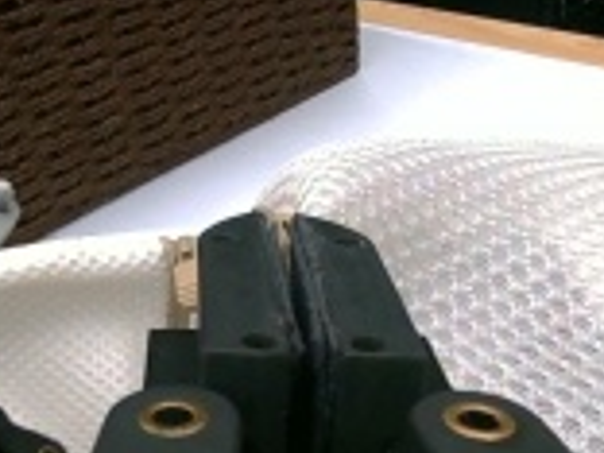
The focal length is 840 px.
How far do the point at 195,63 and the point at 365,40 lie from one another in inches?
6.59

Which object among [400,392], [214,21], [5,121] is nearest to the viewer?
[400,392]

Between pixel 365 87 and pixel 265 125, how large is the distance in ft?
0.227

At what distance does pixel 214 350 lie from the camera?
0.259ft

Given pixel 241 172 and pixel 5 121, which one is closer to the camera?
pixel 5 121

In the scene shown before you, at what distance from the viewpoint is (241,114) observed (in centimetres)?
46.5

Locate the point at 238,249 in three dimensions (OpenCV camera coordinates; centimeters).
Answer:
(-0.8, 0.3, 10.3)

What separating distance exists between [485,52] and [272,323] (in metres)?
0.472

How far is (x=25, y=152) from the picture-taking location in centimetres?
37.5

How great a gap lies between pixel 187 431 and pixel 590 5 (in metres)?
1.958

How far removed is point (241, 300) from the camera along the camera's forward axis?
0.089 meters

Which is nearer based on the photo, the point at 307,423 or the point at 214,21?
the point at 307,423

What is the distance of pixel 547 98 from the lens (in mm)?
470

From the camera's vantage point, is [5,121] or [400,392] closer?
[400,392]

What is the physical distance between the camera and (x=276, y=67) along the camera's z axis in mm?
472

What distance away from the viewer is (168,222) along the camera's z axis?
40.0 cm

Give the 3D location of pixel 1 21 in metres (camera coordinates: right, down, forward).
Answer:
(-0.126, -0.087, 0.345)

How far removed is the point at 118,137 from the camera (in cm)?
41.0

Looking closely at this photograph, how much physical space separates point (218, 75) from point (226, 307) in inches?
14.56

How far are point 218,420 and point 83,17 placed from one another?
336 millimetres

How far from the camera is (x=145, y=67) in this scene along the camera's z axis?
0.409 m

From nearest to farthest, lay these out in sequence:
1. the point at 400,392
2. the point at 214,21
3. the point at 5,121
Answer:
1. the point at 400,392
2. the point at 5,121
3. the point at 214,21

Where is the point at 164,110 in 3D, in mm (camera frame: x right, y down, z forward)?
(-70, -59, 425)
